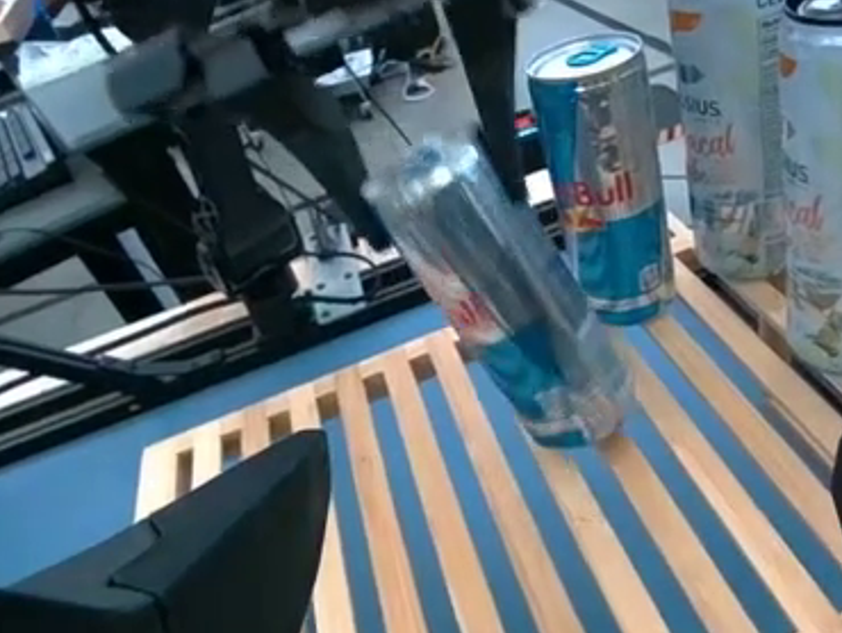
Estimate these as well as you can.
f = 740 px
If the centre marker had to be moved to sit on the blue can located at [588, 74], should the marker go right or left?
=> right
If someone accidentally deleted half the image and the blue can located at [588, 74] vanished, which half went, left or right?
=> right
